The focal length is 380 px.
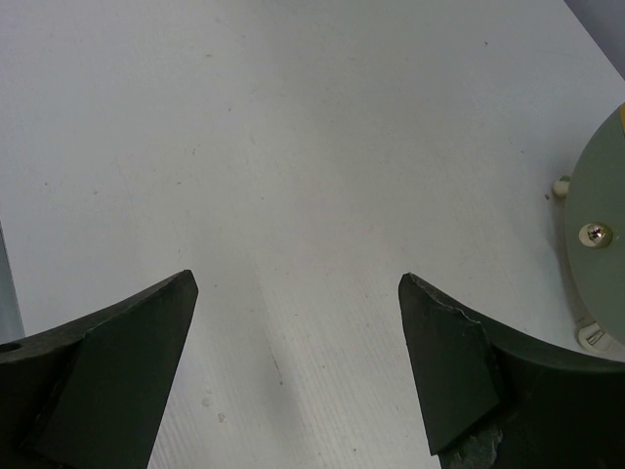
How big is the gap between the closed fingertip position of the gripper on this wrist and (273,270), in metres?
0.168

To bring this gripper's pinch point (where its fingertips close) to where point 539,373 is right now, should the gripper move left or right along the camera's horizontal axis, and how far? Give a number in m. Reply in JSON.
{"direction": "right", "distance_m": 0.042}

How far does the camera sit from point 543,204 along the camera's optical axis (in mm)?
392

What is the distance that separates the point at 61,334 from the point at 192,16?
403 millimetres

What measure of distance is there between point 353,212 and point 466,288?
0.123 meters

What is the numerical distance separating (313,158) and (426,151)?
11.7 cm

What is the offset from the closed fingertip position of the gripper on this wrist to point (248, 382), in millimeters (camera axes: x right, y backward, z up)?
(-41, -129, -87)

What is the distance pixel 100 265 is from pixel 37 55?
0.697 feet

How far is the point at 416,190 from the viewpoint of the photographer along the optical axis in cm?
36.9

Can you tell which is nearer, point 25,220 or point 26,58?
point 25,220

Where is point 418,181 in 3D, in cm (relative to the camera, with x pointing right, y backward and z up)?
(10.3, -37.3, 5.8)

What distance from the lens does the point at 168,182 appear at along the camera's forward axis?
324mm

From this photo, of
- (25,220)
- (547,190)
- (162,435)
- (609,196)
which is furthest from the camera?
(547,190)

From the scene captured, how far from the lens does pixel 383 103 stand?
1.300 feet

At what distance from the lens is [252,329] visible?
0.967 feet

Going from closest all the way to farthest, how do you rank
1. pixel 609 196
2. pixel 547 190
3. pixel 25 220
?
pixel 25 220 < pixel 609 196 < pixel 547 190

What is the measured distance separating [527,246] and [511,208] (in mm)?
41

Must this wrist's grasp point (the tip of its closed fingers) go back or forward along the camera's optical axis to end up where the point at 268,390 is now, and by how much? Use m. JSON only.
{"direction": "forward", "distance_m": 0.130}

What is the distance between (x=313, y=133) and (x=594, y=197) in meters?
0.257

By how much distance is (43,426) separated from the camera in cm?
6.7

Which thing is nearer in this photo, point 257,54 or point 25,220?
point 25,220

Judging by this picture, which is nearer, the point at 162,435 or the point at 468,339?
the point at 468,339

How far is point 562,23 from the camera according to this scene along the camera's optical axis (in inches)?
19.80

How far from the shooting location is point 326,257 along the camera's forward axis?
328 millimetres

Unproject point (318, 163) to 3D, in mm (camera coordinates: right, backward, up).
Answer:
(6, -359, 72)

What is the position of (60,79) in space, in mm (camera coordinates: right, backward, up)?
(-226, -339, 144)

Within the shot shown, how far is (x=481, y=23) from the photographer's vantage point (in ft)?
1.540
